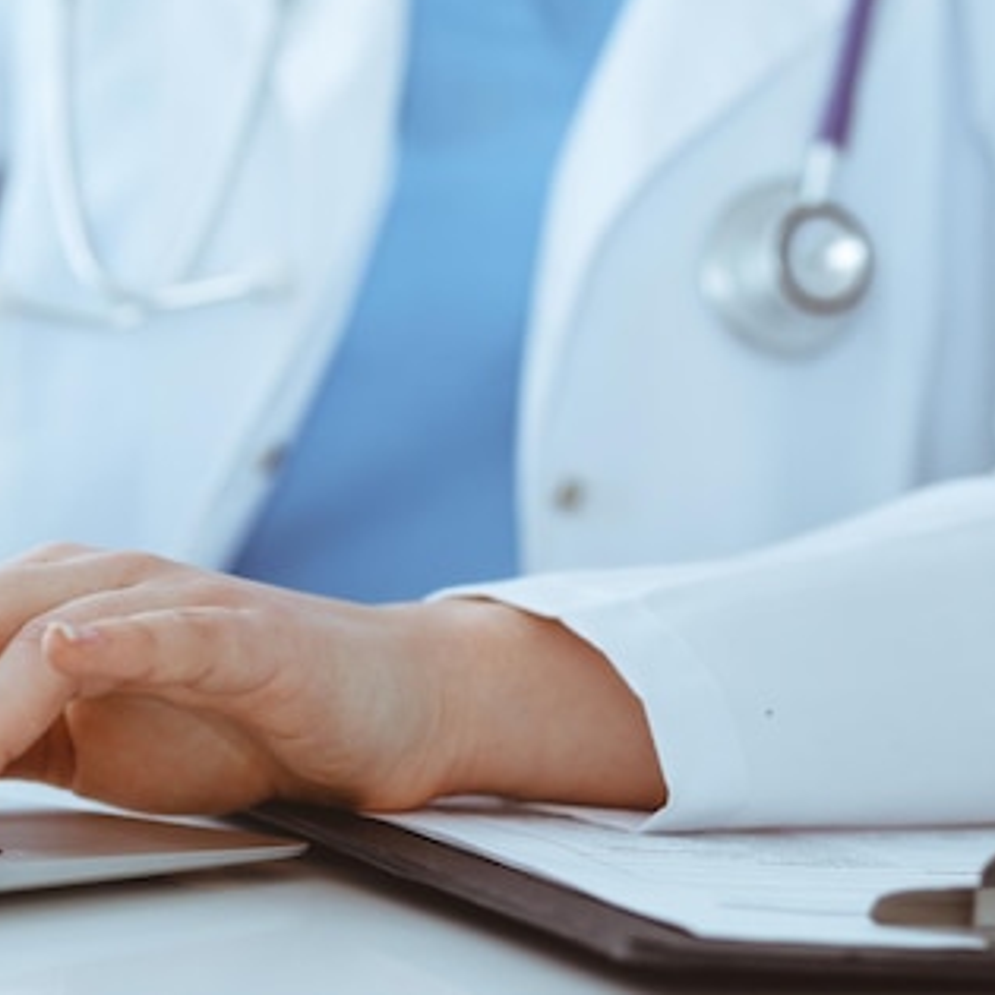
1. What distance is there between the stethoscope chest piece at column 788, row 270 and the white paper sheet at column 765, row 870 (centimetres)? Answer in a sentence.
Between the stethoscope chest piece at column 788, row 270 and the white paper sheet at column 765, row 870, the distance is 38.8 cm.
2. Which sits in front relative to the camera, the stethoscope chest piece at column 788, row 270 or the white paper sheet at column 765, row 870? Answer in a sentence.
Looking at the stethoscope chest piece at column 788, row 270 and the white paper sheet at column 765, row 870, the camera sits closer to the white paper sheet.
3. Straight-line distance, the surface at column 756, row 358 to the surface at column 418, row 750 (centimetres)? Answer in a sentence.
The distance separating the surface at column 756, row 358 and the surface at column 418, row 750 is roughly 37.0 cm.
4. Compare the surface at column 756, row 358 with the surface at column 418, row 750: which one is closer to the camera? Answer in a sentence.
When the surface at column 756, row 358 and the surface at column 418, row 750 are compared by distance to the camera, the closer is the surface at column 418, row 750.
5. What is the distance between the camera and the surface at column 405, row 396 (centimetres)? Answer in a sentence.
The z-distance from the camera to the surface at column 405, row 396 is 118.0 cm.
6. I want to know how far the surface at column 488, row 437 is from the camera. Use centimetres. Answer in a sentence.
The surface at column 488, row 437 appears at a camera distance of 118.0 cm.
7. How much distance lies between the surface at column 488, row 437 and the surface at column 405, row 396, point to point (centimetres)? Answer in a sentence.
Taking depth into account, the surface at column 488, row 437 and the surface at column 405, row 396 are 2.7 cm apart.
